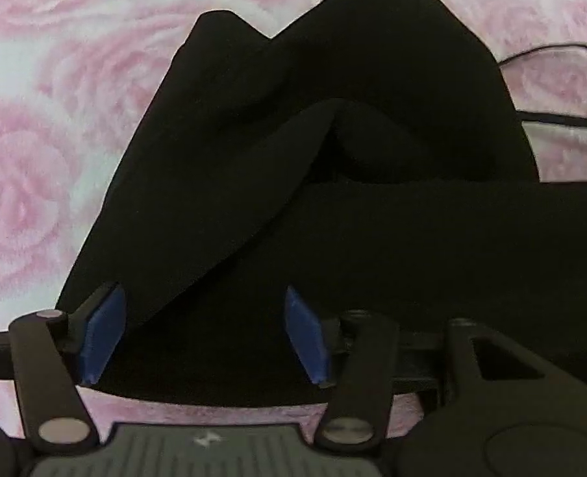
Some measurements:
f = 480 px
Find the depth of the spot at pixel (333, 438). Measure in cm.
About 7cm
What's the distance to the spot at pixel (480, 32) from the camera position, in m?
About 0.28m
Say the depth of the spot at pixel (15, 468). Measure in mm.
About 51mm
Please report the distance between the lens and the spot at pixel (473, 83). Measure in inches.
About 9in
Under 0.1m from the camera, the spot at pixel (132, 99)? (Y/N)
N
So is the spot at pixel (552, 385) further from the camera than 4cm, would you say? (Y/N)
Y
